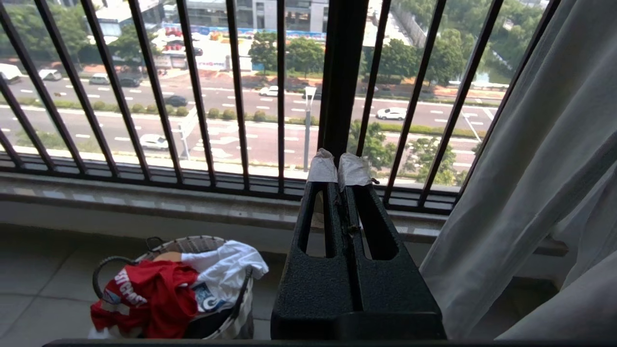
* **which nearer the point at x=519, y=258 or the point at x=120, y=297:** The point at x=519, y=258
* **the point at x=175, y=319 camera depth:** 707 mm
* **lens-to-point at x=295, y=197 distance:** 1153 mm
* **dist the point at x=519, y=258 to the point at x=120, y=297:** 810 mm
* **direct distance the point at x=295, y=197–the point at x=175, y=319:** 572 mm
